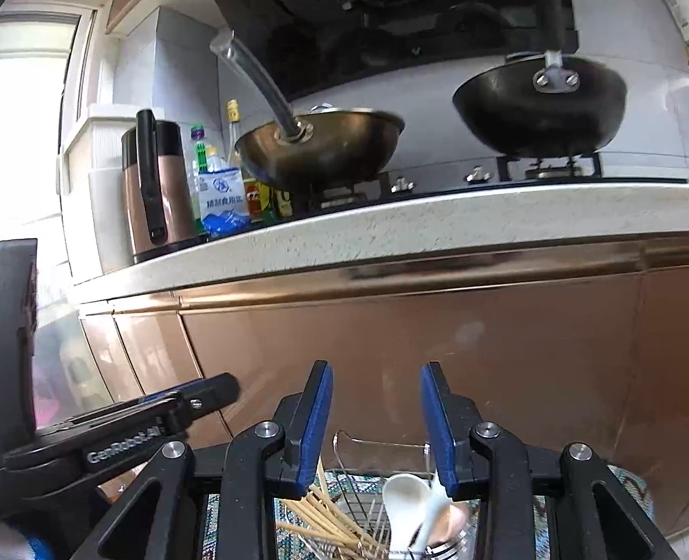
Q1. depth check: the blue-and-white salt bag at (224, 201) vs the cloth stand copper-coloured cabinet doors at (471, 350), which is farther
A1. blue-and-white salt bag

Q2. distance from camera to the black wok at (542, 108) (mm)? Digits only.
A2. 316

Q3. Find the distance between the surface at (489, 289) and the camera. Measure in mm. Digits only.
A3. 252

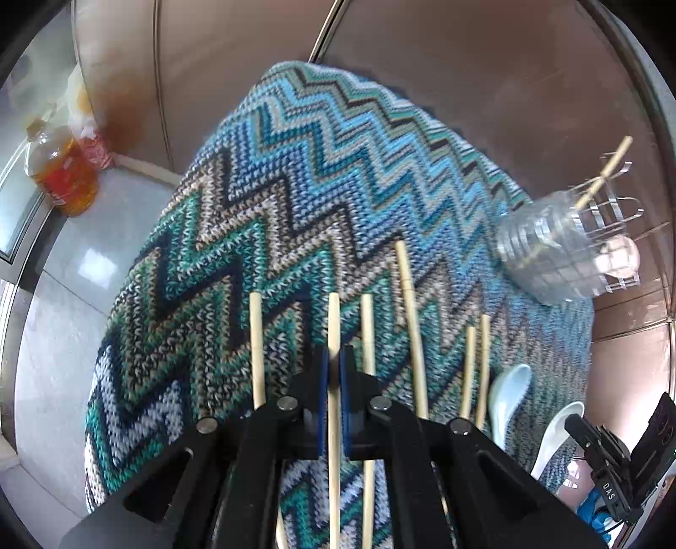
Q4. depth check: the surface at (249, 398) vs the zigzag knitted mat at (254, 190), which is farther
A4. zigzag knitted mat at (254, 190)

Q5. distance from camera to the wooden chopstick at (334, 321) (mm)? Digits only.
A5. 128

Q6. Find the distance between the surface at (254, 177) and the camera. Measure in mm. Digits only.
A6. 138

